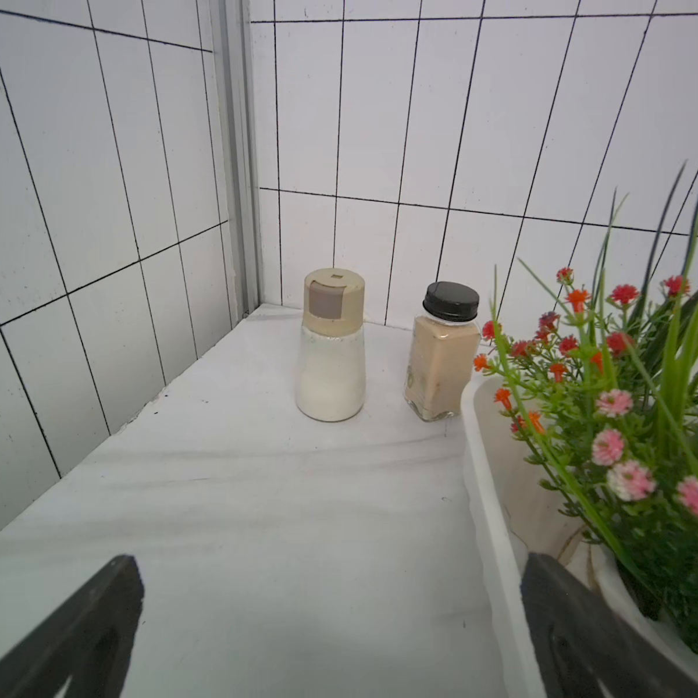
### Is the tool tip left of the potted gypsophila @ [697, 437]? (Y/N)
Y

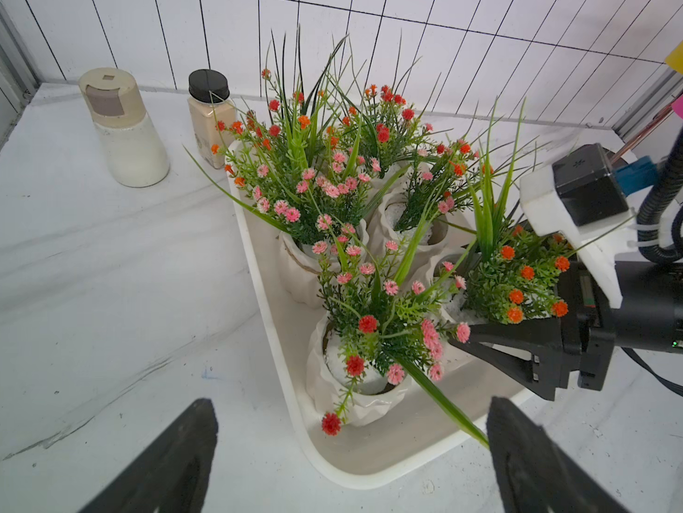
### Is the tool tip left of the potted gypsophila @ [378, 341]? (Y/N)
Y

